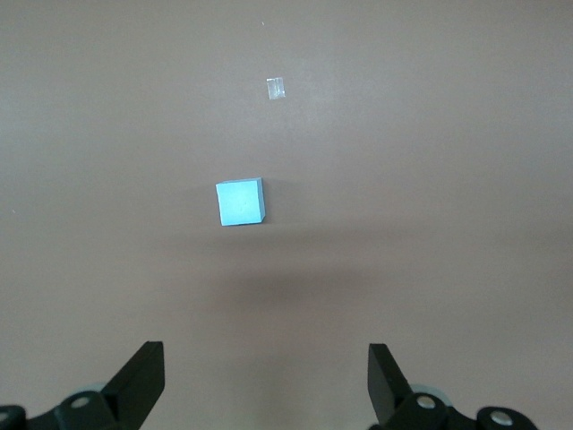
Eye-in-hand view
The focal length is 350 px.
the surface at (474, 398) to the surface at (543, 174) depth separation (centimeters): 9.0
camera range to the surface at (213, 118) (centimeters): 53.4
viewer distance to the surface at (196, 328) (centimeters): 61.4
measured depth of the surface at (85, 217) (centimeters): 57.7
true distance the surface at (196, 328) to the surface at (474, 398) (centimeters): 51.7
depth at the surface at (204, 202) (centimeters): 56.4
